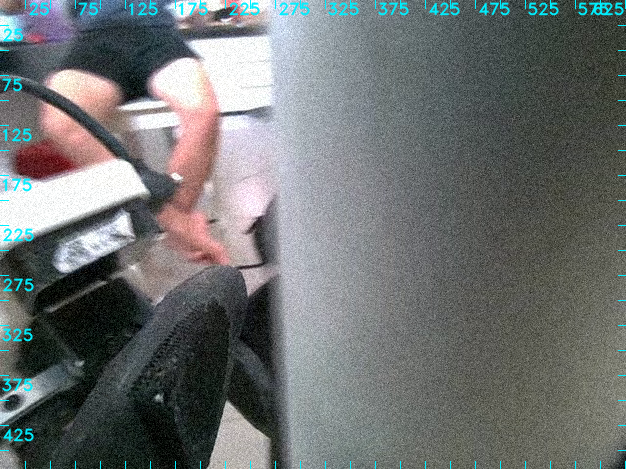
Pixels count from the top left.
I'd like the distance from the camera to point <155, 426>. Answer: 6.2 centimetres
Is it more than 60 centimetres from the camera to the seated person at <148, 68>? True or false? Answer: true
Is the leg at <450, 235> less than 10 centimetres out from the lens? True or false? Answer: true
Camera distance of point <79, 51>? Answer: 91.2 centimetres
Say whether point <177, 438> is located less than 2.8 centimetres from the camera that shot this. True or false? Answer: false
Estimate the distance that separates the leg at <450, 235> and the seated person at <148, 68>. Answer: 103.8 centimetres
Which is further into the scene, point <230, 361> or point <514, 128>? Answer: point <230, 361>
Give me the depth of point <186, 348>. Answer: 6.8 centimetres
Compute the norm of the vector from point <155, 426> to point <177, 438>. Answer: 0.4 centimetres
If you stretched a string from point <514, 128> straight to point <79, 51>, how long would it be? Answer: 110.8 centimetres
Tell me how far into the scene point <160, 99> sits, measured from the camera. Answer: 92.9 centimetres
